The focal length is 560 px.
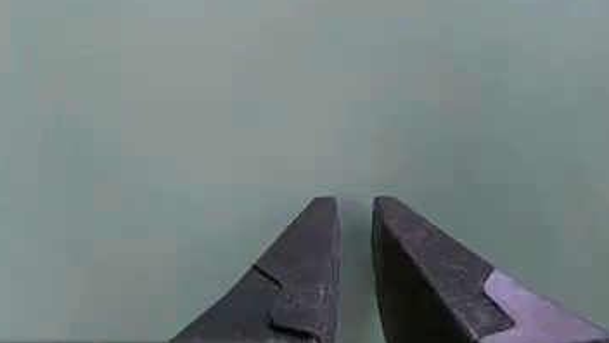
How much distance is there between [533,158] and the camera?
11.3 centimetres

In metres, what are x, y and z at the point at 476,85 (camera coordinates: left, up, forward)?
(-0.036, 0.018, 0.116)

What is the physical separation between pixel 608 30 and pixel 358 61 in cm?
5.1

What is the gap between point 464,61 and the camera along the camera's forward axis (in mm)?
117

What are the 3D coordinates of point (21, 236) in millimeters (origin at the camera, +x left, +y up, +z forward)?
(68, -16, 139)

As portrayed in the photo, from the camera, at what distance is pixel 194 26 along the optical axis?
131mm

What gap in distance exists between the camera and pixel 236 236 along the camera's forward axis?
0.416 ft

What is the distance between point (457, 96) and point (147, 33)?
0.073 m

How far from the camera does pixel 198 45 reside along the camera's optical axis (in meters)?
0.131

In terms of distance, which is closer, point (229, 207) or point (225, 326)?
point (225, 326)

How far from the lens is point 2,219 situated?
0.459 feet

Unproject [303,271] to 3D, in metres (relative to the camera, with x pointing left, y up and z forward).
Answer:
(0.000, -0.013, 0.077)

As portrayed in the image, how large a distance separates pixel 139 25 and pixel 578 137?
3.99 inches

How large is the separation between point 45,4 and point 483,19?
0.106 meters

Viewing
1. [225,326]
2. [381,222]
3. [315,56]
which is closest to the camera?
[225,326]

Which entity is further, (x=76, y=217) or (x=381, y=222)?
(x=76, y=217)

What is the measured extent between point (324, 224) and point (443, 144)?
0.037m

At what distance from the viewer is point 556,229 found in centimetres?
11.2

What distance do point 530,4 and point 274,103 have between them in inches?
2.29

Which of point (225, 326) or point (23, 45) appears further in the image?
point (23, 45)

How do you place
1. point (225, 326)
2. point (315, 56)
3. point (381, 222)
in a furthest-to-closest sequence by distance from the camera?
point (315, 56) > point (381, 222) > point (225, 326)

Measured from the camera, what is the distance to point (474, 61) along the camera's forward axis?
0.117 m

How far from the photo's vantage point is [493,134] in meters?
0.115
